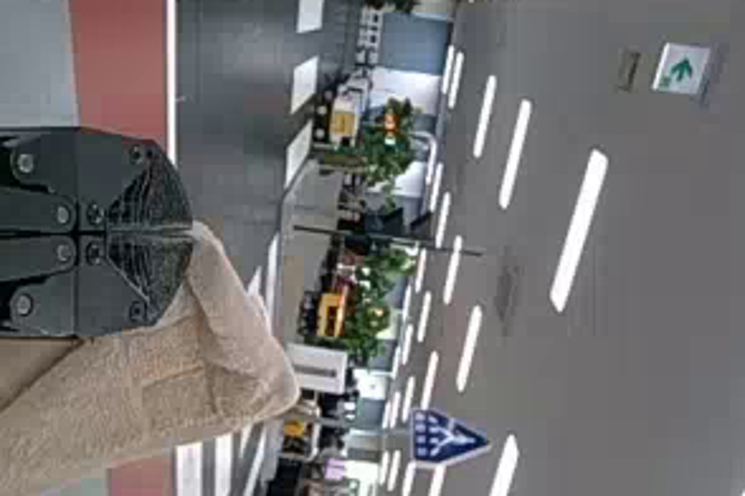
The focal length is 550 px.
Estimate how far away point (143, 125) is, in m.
2.544
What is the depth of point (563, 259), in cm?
438.1
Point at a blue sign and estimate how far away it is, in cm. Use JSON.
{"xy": [447, 439], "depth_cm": 332.1}
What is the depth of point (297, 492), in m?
9.373
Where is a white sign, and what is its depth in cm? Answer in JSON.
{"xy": [682, 67], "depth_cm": 268.7}
